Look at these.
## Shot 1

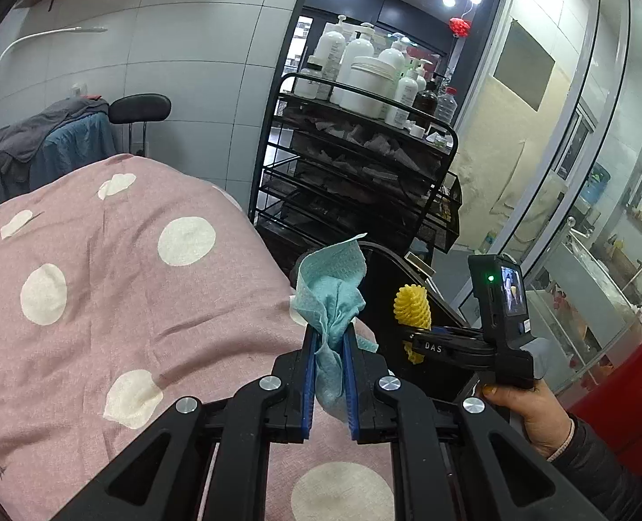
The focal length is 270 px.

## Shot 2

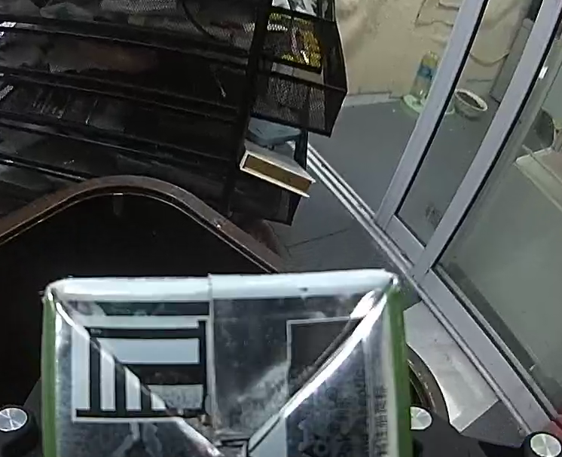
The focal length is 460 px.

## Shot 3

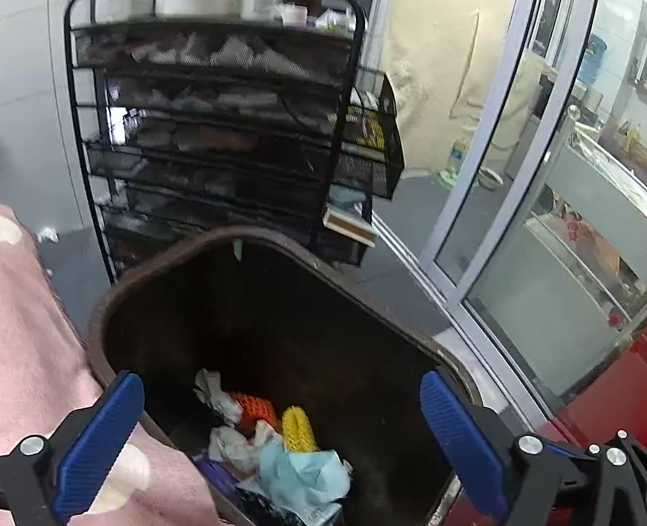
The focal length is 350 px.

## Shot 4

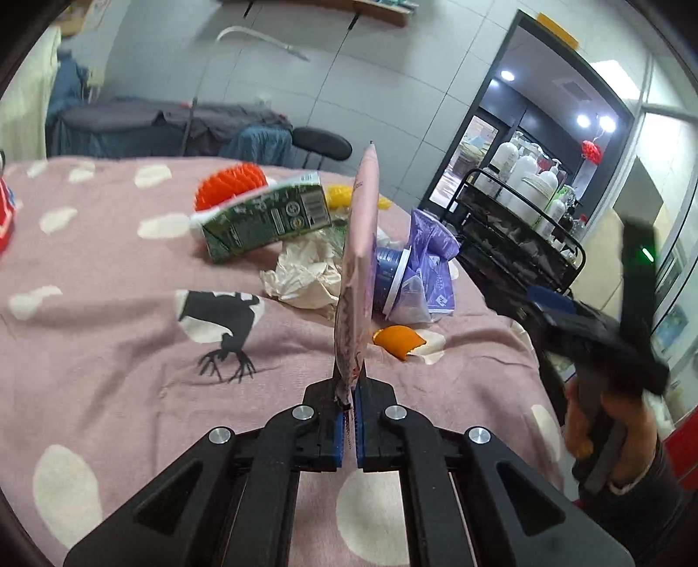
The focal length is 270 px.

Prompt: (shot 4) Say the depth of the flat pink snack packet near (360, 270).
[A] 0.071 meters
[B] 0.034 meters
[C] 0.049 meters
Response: A

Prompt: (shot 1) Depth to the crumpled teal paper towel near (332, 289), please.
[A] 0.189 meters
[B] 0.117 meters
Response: B

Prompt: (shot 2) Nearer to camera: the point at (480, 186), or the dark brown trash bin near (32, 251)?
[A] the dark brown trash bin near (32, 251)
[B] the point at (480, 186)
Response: A

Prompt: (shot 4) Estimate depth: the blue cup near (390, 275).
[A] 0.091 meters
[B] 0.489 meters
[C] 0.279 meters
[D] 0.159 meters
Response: C

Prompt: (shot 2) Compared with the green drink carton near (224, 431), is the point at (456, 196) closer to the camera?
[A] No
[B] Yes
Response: A

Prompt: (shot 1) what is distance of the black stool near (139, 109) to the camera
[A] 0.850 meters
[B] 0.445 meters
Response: A

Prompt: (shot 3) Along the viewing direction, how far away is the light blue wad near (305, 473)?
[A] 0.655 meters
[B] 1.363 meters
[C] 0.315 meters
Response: C

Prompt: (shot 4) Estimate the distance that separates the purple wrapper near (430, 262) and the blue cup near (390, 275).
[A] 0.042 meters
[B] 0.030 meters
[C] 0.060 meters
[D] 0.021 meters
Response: C

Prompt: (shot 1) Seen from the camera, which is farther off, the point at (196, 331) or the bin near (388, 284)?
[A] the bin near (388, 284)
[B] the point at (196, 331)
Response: A

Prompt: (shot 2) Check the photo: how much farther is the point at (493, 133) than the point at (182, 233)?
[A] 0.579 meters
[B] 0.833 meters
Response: A

